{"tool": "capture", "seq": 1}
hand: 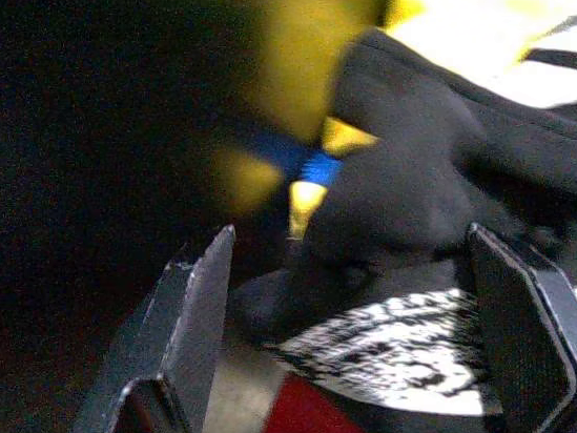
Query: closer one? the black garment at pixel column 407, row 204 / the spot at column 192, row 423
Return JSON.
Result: {"value": "spot at column 192, row 423"}
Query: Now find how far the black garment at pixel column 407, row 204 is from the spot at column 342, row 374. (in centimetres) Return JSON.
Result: {"value_cm": 5.2}
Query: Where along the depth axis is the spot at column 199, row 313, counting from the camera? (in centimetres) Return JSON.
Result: {"value_cm": 8.2}
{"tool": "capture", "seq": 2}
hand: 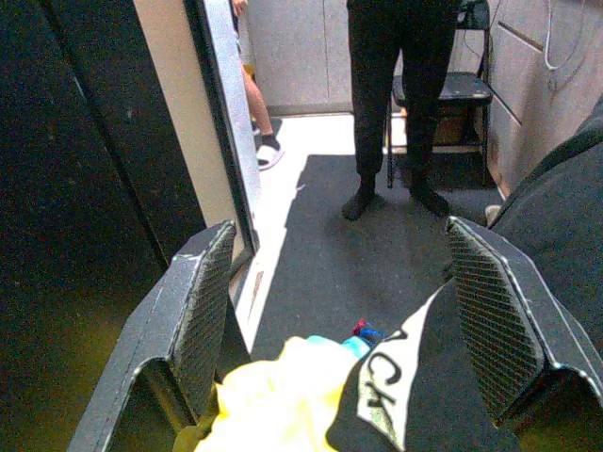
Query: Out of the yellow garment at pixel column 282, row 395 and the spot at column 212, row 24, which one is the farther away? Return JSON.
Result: {"value": "spot at column 212, row 24"}
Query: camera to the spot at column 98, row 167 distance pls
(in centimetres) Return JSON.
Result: {"value_cm": 25.2}
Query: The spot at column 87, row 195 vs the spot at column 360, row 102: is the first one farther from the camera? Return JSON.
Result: {"value": false}
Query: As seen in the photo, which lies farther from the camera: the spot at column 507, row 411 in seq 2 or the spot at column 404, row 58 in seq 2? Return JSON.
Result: {"value": "spot at column 404, row 58 in seq 2"}
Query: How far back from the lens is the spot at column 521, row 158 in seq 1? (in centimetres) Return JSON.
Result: {"value_cm": 10.0}
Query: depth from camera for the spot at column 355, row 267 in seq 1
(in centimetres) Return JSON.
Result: {"value_cm": 11.2}
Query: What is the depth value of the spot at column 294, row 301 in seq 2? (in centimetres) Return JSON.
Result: {"value_cm": 116.9}
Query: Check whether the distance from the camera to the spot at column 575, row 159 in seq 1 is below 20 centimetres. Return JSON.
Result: {"value": true}
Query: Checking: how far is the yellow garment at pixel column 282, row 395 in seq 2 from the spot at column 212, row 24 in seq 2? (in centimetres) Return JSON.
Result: {"value_cm": 95.2}
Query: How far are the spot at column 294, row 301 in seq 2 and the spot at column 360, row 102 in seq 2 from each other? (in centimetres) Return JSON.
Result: {"value_cm": 69.7}
